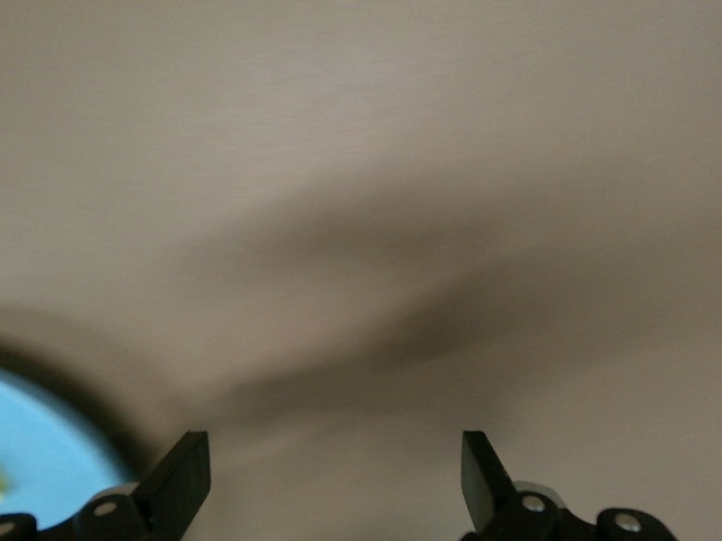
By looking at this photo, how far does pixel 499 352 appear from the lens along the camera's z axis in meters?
0.199

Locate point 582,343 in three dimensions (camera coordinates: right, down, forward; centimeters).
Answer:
(9.9, 3.1, 19.8)

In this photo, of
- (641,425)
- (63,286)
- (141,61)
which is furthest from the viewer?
(641,425)

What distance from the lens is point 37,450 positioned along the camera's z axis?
0.648ft

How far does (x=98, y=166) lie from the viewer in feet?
0.580

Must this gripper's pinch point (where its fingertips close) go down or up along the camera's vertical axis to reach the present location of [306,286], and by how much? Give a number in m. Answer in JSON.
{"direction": "up", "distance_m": 0.057}

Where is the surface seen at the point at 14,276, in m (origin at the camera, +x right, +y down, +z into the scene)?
(-0.151, 0.001, 0.186)

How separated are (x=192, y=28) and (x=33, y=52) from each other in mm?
62

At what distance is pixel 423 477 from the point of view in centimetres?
21.3

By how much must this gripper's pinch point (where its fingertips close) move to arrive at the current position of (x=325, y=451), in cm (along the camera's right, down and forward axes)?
(-0.8, 2.2, 4.5)

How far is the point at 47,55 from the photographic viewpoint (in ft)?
0.547

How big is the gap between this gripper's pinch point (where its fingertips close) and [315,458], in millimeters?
54

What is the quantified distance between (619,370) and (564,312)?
0.041 metres

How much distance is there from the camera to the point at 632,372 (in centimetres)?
20.2

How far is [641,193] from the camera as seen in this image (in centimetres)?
18.3

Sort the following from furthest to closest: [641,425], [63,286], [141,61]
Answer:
[641,425] > [63,286] > [141,61]

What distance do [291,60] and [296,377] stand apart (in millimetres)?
134

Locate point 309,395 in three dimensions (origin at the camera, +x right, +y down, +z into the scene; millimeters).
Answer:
(-25, 55, 202)

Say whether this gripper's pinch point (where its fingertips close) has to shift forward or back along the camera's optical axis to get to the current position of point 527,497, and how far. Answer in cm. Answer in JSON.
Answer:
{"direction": "back", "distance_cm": 5.7}

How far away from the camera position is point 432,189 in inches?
7.13

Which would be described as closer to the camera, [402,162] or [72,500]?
[402,162]

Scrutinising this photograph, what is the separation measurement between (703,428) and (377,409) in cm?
15.8

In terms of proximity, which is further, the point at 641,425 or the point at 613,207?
the point at 641,425

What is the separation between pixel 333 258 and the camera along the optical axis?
187 mm

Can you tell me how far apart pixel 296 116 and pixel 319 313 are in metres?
0.083

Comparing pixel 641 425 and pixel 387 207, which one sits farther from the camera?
pixel 641 425

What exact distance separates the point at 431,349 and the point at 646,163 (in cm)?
12.0
